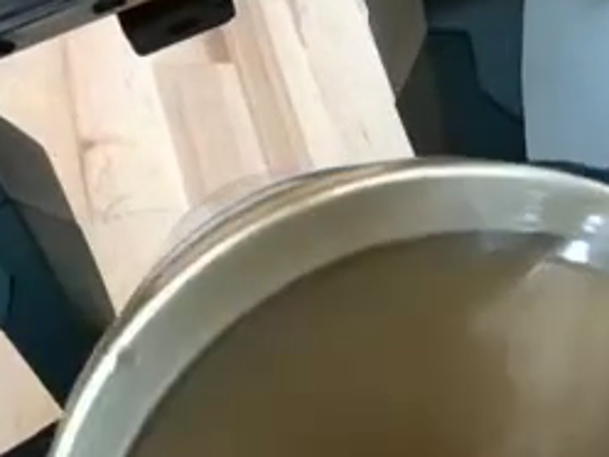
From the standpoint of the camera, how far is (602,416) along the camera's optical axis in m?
0.064

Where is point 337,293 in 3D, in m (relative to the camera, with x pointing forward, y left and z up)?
(0.062, -0.003, -0.005)

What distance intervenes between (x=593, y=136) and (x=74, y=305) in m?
1.884

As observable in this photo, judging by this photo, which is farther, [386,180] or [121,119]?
[121,119]

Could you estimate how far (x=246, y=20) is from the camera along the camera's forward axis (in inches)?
17.73

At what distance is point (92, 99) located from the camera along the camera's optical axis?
0.385 m

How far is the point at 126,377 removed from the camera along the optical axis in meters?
0.061

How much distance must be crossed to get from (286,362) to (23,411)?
0.263 metres

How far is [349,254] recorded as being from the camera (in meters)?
0.062

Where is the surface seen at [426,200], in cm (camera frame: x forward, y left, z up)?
(6.2, -0.9, 0.2)

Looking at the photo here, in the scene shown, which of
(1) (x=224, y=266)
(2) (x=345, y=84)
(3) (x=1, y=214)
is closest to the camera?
(1) (x=224, y=266)

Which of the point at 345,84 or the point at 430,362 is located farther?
the point at 345,84

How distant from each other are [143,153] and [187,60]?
0.068 meters

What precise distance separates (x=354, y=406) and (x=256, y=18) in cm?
41.3

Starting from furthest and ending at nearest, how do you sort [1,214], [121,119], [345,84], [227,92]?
[345,84] > [227,92] > [121,119] > [1,214]

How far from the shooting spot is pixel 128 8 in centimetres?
14.2

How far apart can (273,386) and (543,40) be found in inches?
80.67

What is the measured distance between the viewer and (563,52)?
78.11 inches

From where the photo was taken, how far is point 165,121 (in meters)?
0.393

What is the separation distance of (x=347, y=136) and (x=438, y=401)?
0.369 meters

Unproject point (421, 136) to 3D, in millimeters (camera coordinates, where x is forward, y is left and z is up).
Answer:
(133, -19, 15)

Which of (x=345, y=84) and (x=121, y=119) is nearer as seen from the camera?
(x=121, y=119)

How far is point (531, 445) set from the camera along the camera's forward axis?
0.063m
